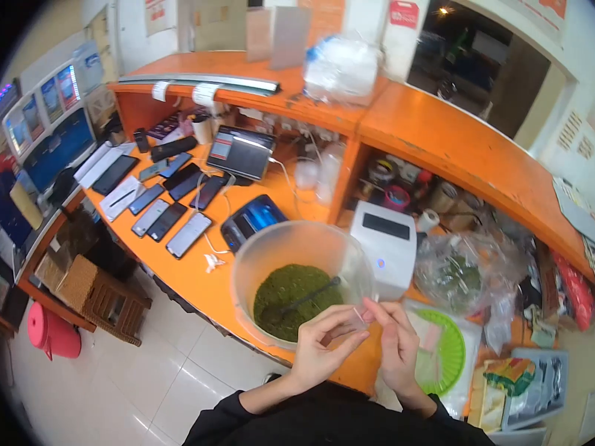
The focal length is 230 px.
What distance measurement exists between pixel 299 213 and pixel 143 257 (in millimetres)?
570

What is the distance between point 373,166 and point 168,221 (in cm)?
78.3

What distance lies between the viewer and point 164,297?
1.28 m

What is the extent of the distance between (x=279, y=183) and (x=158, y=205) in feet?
1.55

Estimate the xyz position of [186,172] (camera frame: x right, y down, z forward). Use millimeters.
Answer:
(-468, -209, 864)

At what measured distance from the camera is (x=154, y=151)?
3.082 feet

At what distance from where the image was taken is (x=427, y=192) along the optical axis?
30.01 inches

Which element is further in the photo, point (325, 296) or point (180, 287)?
point (180, 287)

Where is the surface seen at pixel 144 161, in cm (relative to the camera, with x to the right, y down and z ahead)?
(-75.4, -29.5, 90.4)

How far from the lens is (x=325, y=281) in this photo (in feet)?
1.77

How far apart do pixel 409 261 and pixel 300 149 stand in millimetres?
605

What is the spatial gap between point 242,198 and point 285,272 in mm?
344

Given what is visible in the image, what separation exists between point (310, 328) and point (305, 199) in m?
0.60

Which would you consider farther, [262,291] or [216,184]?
[216,184]

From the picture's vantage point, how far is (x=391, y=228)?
1.785ft

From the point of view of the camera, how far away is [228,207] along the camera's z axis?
0.76m

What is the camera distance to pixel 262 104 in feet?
1.52

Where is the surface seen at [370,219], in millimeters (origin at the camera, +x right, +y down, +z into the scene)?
(183, -9, 555)

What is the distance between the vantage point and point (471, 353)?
0.42m

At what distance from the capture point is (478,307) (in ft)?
1.64

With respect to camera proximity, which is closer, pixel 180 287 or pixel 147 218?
pixel 180 287
